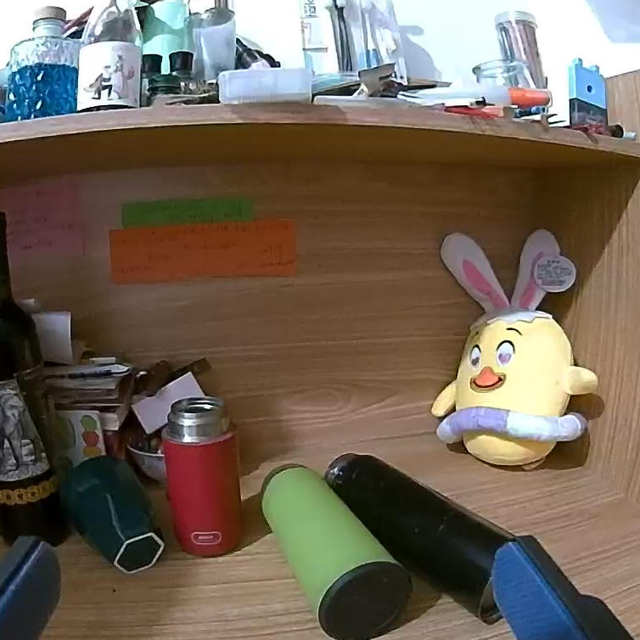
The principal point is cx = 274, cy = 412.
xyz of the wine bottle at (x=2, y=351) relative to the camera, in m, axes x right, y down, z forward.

-0.221, -0.033, 0.376

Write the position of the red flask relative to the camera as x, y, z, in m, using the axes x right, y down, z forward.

-0.060, 0.036, 0.398

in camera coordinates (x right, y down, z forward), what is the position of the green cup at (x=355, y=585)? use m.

0.049, 0.120, 0.307

